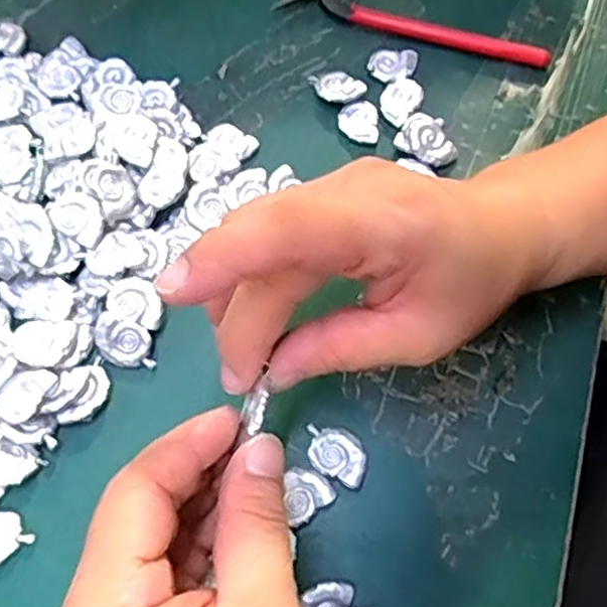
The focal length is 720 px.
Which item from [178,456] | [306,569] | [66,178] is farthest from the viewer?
[66,178]

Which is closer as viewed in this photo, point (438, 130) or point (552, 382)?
point (552, 382)

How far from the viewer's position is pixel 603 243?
0.259 meters

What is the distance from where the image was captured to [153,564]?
0.196m

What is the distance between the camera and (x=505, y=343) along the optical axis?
0.972 ft

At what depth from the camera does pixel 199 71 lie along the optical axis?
34.6cm

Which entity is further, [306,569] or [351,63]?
[351,63]

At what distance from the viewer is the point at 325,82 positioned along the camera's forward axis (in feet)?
1.120

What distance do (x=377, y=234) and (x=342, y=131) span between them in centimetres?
14.5

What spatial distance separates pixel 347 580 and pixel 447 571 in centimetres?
3.7

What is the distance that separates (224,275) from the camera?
0.630ft

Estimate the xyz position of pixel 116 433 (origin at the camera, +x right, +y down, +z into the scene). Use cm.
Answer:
(-7.4, 5.1, 29.2)

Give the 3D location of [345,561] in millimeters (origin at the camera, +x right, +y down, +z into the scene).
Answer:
(16, 95, 272)

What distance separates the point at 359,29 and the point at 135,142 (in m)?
0.129

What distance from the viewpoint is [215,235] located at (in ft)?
0.635

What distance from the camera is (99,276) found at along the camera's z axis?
0.299m

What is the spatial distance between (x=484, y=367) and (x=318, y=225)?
13.0 cm

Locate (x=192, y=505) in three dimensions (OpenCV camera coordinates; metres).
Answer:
(-0.036, 0.065, 0.240)

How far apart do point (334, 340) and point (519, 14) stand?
0.228 m

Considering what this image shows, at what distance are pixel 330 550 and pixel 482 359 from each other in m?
0.096

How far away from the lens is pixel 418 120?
32.8 cm

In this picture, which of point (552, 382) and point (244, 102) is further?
point (244, 102)

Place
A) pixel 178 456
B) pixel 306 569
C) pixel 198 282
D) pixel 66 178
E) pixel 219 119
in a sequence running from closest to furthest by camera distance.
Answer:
1. pixel 198 282
2. pixel 178 456
3. pixel 306 569
4. pixel 66 178
5. pixel 219 119
